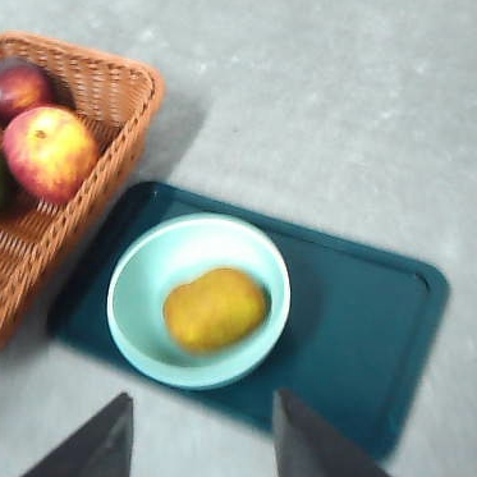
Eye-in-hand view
physical length of the brownish-yellow fruit @ (211, 311) = 3 inches
the brownish-yellow fruit @ (211, 311) est. width = 2 inches
the bowl @ (192, 244) est. width = 5 inches
